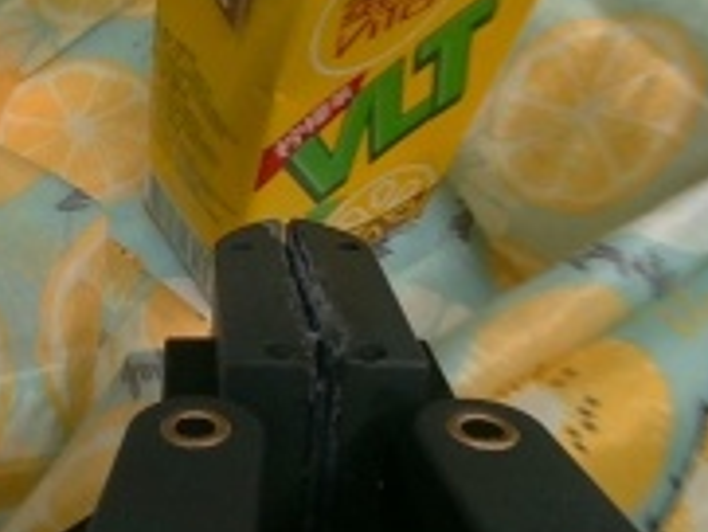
[request] Say the depth of pixel 177,84. No need to be exact. Spell it out.
[reply] seventeen centimetres
[request] please estimate depth for the yellow juice carton @ 361,5
No need to be exact. Spell it out.
[reply] fourteen centimetres
[request] Pixel 342,463 or pixel 119,127: which one is farther away from the camera?
[reply] pixel 119,127
[request] Distance from camera: which is greater, pixel 592,29 or pixel 283,443?
[reply] pixel 592,29
[request] In this picture, how far from the camera is pixel 134,174? No need to be exact. Spell it out.
[reply] twenty-two centimetres
[request] From this vantage point, how far off is pixel 549,142? No need to be exact. Spell it out.
[reply] twenty-two centimetres
[request] Give an estimate of the distance between pixel 177,84 and the yellow juice carton @ 361,5. No need to be exact. Spell it out.
[reply] five centimetres
